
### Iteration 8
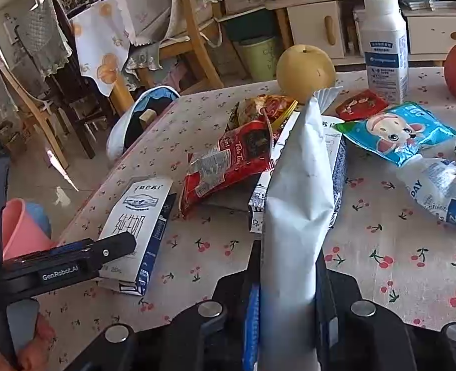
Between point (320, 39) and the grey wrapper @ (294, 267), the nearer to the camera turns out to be the grey wrapper @ (294, 267).
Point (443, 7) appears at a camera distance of 926 mm.
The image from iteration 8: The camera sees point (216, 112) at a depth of 473 mm.

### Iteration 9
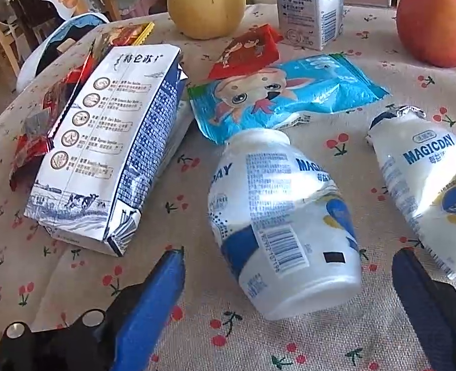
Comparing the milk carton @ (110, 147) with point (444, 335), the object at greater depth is the milk carton @ (110, 147).
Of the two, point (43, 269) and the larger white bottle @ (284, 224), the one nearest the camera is the larger white bottle @ (284, 224).
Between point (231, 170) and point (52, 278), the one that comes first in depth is point (231, 170).

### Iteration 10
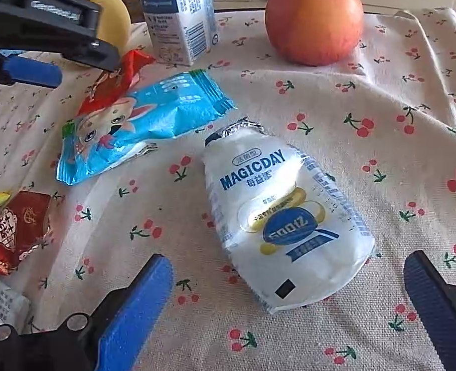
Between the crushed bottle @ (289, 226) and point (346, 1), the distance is 161 mm.
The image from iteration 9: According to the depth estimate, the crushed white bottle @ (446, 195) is 113 mm from the camera.
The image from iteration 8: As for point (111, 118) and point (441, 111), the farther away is point (111, 118).
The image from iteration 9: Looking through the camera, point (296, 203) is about 111 mm away.
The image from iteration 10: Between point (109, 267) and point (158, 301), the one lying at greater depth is point (109, 267).
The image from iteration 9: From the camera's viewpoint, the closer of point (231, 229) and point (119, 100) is point (231, 229).
